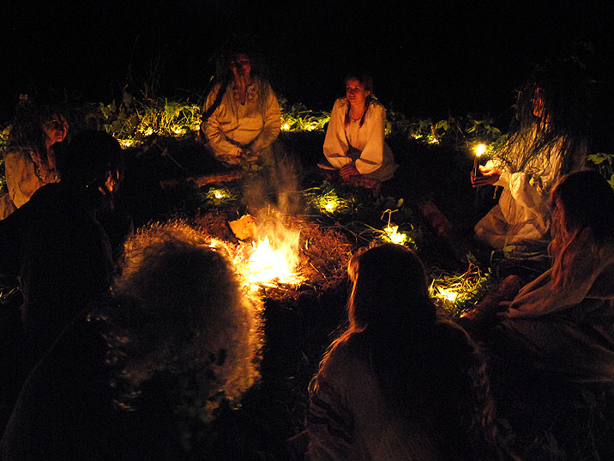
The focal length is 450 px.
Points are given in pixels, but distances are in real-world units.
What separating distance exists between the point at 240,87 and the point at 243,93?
3.2 inches

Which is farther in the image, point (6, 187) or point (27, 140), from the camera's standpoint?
point (6, 187)

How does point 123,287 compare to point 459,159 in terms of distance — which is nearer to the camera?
point 123,287

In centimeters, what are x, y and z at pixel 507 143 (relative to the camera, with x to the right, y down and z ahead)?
(227, -98, 512)

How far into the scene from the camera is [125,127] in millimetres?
7256

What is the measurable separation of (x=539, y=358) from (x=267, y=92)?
5.18 m

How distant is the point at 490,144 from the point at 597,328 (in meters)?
4.46

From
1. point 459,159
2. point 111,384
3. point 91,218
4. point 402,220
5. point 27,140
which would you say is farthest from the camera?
point 459,159

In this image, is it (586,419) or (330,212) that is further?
(330,212)

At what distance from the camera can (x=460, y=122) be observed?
8.15 metres

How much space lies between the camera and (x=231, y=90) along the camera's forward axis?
21.7 feet

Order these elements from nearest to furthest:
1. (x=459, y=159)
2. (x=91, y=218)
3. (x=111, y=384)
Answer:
(x=111, y=384), (x=91, y=218), (x=459, y=159)

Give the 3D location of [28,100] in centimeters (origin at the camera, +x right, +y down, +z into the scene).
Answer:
(-282, -132, 444)

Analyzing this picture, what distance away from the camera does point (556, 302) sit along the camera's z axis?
10.2ft

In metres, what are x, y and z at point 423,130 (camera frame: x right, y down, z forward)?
(2.02, -1.74, 7.85)

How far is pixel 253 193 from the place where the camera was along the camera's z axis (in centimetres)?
559

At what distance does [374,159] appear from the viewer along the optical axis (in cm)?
599

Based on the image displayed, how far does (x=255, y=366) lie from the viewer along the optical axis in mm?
2103

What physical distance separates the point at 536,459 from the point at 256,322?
2158 millimetres

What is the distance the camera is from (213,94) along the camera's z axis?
22.0ft

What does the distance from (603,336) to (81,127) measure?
559cm

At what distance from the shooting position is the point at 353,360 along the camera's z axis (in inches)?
79.2

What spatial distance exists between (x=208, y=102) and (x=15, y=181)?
10.2ft
